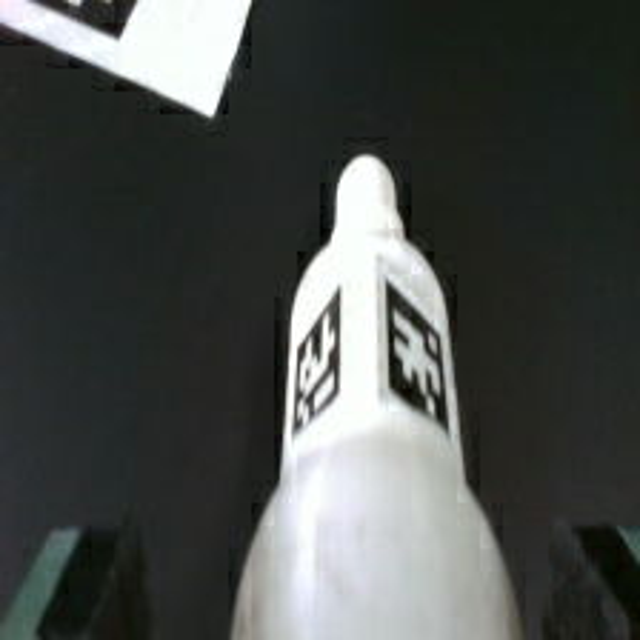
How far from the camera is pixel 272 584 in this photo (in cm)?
8.0

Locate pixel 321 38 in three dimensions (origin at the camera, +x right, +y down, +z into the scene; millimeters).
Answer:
(-1, -72, 209)

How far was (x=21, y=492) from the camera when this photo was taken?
13.7 cm

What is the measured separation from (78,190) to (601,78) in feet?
0.75

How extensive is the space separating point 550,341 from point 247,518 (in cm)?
11.1

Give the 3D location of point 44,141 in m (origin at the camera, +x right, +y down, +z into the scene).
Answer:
(-0.113, -0.039, 0.182)

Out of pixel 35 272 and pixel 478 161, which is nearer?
pixel 35 272

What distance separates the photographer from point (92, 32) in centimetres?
20.4

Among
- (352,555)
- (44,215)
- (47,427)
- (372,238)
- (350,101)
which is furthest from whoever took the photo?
(350,101)

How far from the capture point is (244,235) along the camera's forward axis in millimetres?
171

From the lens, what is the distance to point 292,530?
0.08 m

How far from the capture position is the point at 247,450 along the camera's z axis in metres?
0.14

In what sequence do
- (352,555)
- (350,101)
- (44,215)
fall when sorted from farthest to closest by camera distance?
(350,101) > (44,215) > (352,555)

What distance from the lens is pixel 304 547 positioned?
79mm

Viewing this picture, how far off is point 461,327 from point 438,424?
66 millimetres

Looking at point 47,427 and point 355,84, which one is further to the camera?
point 355,84

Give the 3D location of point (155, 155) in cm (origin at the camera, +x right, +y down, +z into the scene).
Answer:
(-6.8, -3.6, 18.2)

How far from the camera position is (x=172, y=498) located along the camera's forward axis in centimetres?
13.8

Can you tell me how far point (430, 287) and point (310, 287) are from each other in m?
0.03

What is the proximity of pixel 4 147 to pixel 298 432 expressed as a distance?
15.2 centimetres

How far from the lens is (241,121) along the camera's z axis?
0.624 ft

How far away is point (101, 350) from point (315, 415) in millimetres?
89

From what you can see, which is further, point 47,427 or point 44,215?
point 44,215
